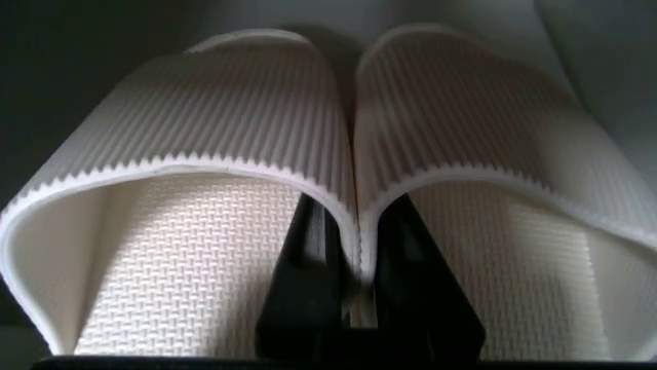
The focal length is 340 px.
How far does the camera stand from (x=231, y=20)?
259 mm

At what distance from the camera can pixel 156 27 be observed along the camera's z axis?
0.856 feet

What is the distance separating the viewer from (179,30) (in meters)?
0.264

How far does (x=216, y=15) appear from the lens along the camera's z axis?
0.259 m

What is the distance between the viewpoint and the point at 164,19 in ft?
0.853
